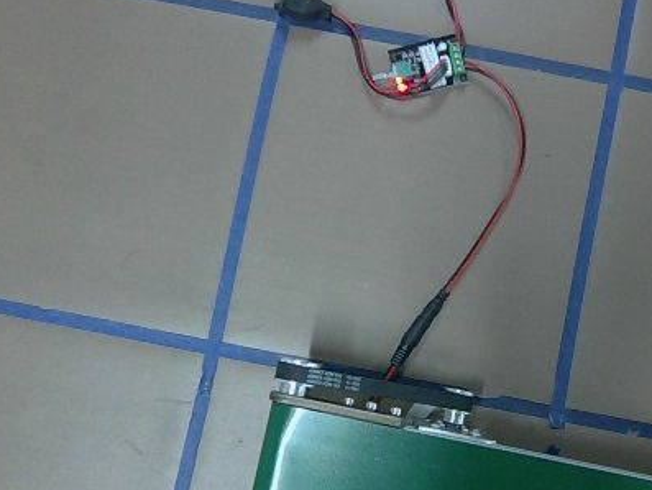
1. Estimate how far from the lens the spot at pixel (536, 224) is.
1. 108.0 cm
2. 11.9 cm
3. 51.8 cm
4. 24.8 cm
3.
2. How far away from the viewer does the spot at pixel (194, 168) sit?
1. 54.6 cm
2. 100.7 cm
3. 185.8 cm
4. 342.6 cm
1.
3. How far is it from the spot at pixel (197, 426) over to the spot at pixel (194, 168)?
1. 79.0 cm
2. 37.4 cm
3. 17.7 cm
3.
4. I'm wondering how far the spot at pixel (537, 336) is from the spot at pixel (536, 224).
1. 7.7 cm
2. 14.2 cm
1.
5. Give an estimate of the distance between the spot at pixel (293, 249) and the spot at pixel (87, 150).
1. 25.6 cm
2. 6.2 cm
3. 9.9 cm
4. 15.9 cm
4.
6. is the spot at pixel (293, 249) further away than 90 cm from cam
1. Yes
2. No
2.
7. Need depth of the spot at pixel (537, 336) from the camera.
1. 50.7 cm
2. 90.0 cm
1.
